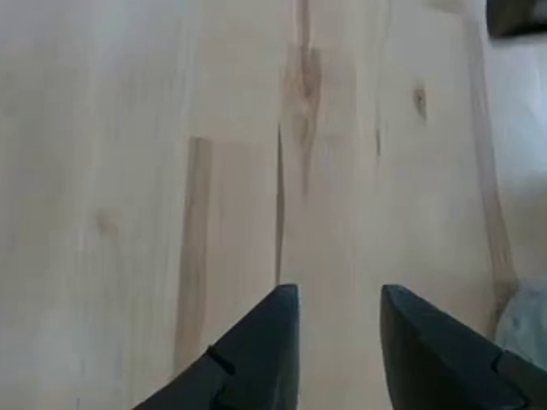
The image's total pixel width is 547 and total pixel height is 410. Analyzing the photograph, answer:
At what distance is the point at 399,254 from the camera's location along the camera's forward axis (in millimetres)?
267

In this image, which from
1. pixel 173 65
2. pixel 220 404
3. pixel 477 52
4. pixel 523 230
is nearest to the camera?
pixel 220 404

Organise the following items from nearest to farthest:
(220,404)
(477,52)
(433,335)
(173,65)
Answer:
(220,404), (433,335), (173,65), (477,52)

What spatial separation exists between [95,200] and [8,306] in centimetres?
5.4

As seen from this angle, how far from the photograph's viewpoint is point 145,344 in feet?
0.72

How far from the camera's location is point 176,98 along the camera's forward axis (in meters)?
0.26

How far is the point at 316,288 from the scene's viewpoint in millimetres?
249

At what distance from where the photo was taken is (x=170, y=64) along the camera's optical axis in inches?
10.42

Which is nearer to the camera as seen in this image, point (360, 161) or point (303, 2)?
point (360, 161)

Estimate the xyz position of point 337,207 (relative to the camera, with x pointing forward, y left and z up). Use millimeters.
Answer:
(266, -33, -1)

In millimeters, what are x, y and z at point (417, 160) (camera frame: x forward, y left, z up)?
(288, -79, 24)

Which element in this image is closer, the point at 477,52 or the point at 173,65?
the point at 173,65

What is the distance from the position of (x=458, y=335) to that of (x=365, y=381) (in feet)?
0.56

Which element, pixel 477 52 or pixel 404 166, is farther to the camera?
pixel 477 52

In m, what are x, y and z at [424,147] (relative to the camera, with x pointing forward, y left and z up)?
(0.292, -0.084, 0.032)

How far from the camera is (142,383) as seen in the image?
21.6 centimetres

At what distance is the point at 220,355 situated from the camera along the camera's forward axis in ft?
0.24

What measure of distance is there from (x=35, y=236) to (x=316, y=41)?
0.17 m

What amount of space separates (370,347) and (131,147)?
0.14 m

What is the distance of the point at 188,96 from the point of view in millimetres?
262

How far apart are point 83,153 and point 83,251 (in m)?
0.04

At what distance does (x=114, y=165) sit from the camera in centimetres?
24.1

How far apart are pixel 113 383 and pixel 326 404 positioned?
0.09 m
